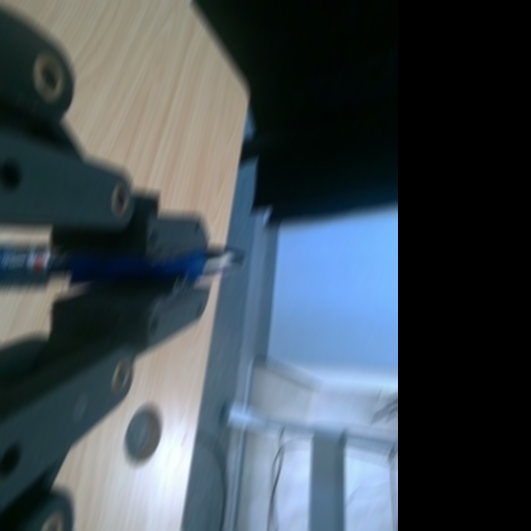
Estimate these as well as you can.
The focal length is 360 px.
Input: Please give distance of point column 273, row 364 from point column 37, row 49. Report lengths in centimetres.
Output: Taking depth into account, point column 273, row 364 and point column 37, row 49 are 194 centimeters apart.
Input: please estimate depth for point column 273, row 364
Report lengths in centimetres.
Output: Seen from the camera, point column 273, row 364 lies at a depth of 187 centimeters.
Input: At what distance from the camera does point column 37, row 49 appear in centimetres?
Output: Point column 37, row 49 appears at a camera distance of 5 centimeters.
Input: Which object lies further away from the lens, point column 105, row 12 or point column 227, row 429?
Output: Depth comparison of point column 105, row 12 and point column 227, row 429: the farther is point column 227, row 429.
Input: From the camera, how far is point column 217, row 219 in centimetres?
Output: From the lens, point column 217, row 219 is about 50 centimeters away.
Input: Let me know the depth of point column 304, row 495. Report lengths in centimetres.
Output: The depth at point column 304, row 495 is 220 centimeters.
